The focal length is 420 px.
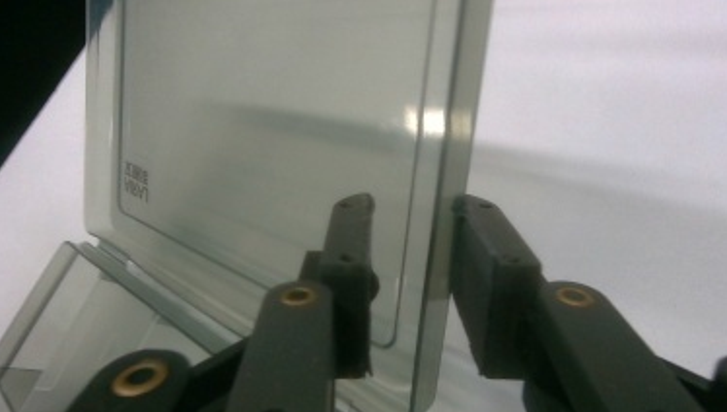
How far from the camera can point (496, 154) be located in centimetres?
16.3

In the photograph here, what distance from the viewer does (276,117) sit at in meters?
0.170

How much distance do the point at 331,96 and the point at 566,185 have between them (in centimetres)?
9.0

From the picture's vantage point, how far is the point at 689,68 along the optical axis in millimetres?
139

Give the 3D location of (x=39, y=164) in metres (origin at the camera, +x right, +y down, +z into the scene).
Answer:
(-0.286, -0.037, 0.377)

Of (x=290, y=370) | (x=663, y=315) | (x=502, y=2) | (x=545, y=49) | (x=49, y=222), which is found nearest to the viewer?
(x=290, y=370)

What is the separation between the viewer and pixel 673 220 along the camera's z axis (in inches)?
4.89

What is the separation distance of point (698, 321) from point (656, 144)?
57 mm

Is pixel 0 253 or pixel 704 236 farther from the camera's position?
pixel 0 253

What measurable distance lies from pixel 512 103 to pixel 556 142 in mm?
26

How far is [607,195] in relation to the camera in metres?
0.137

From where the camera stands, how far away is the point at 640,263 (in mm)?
124

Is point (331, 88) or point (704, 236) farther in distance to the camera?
point (331, 88)

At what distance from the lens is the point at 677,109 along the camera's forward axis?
136 mm

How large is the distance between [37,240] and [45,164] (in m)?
0.085

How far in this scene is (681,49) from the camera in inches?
5.63

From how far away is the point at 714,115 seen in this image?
130mm

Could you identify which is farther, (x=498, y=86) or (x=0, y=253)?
(x=0, y=253)

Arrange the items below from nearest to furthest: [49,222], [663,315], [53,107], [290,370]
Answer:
[290,370] < [663,315] < [49,222] < [53,107]

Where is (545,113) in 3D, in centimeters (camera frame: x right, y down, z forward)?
(7.0, -3.5, 16.0)

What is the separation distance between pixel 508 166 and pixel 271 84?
0.100m

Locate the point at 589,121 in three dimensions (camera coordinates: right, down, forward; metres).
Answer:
(0.082, -0.030, 0.149)

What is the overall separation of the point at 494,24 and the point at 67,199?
0.327m
